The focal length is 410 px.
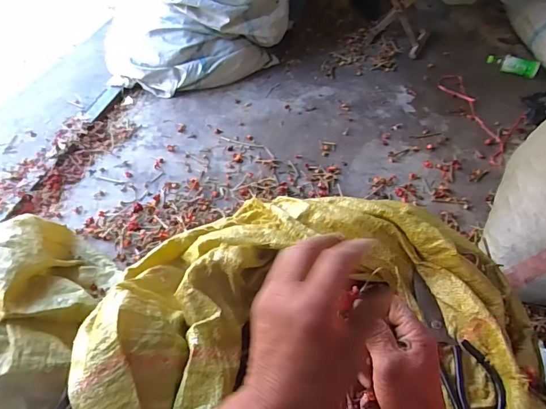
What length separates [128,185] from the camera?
51.27 inches

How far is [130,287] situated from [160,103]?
1201mm

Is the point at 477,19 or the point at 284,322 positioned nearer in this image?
the point at 284,322

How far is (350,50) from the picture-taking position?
1.79 meters

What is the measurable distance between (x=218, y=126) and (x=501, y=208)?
961 mm

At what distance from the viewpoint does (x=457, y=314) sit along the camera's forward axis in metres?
0.52

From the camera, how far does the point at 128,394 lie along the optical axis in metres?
0.42

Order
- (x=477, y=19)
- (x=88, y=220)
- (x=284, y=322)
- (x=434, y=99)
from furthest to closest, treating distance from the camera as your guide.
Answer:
(x=477, y=19), (x=434, y=99), (x=88, y=220), (x=284, y=322)

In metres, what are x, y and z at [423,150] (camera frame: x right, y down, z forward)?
(0.518, -0.188, 1.387)

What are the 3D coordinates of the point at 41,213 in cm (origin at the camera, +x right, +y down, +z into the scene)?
(-65.7, 2.5, 124.2)

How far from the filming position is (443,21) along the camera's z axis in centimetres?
176.6

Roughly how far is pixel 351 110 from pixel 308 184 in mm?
409

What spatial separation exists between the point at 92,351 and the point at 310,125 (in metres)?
1.16

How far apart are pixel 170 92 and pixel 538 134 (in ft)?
4.08

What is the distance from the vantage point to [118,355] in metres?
0.44

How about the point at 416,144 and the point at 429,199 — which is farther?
the point at 416,144

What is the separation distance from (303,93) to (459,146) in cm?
61.6

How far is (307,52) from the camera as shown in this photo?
5.976 feet

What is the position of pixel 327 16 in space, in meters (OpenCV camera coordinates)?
(0.237, -0.808, 1.763)

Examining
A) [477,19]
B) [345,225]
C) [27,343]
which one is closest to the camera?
[345,225]

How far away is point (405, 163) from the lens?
1.36 metres

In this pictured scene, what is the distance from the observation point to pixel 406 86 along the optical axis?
1618 mm
